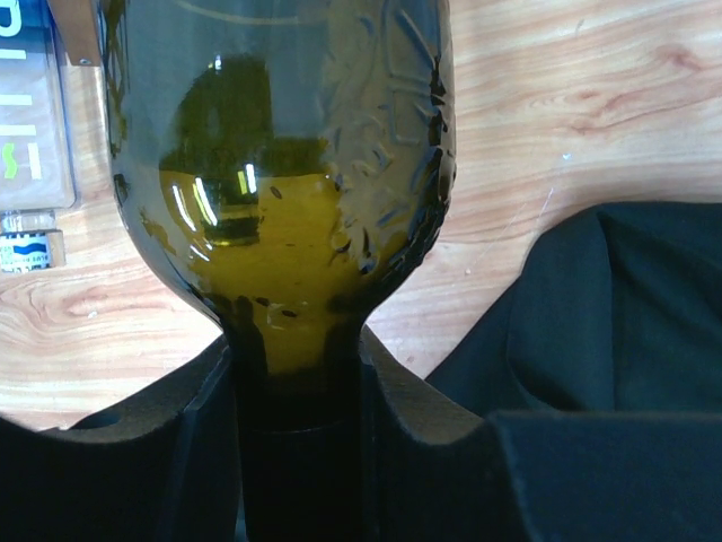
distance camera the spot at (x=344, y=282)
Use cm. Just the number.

9.5

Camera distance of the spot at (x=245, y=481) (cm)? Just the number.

11.1

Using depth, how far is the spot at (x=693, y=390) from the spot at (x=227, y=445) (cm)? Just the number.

20.9

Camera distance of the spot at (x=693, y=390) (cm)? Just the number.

22.1

